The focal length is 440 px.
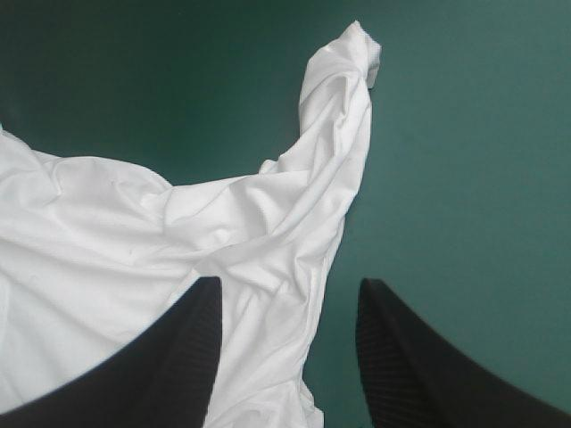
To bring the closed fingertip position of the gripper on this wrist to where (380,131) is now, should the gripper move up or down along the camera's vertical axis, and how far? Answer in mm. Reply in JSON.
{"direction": "up", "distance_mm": 89}

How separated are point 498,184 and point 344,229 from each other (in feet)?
0.452

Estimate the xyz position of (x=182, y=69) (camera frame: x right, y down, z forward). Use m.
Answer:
(-0.100, -0.122, 0.434)

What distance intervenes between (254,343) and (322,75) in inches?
8.88

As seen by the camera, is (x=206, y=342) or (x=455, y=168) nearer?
(x=206, y=342)

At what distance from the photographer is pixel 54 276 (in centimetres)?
39.1

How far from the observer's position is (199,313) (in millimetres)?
96

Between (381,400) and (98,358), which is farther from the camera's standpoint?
(98,358)

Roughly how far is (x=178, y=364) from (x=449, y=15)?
0.437 metres

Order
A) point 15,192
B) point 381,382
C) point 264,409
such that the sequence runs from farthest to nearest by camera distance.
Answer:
point 15,192, point 264,409, point 381,382

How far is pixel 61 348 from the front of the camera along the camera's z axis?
375mm

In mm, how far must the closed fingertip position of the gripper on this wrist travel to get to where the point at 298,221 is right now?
219

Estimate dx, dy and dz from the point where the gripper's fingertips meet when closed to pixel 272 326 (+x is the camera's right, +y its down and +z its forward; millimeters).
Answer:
(-11, 71, 220)

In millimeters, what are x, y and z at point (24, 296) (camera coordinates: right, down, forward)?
(-226, 90, 388)

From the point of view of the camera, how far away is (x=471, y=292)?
14.36 inches

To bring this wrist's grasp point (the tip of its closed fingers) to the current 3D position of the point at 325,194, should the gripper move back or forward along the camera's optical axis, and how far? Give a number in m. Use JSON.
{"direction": "forward", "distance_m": 0.232}

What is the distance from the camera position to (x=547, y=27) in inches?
16.32

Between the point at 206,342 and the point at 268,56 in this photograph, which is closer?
the point at 206,342

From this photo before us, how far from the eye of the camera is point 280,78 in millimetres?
424

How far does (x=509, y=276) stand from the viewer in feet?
1.199

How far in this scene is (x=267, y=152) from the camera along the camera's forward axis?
1.335 ft

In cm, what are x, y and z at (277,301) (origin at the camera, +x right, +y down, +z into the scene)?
(-0.5, 8.5, 34.5)

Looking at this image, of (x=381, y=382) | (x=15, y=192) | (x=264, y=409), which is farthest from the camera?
(x=15, y=192)

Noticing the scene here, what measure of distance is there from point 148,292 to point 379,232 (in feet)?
0.677

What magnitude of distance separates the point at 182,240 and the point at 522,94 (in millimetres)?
332

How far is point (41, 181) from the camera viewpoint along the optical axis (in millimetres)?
413

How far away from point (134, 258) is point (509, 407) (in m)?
0.368
